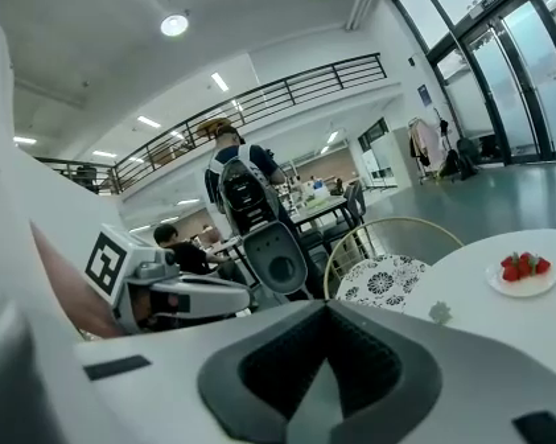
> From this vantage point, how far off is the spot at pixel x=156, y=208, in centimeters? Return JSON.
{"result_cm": 517.2}
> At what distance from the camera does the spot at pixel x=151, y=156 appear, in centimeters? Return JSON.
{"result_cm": 491.6}
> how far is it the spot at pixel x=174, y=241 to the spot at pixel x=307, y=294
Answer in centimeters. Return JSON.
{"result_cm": 124.0}
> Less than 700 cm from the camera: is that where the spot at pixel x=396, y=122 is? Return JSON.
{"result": true}
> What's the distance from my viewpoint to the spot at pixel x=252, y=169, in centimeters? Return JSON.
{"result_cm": 125.6}
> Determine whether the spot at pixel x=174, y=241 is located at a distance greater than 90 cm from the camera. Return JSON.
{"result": true}
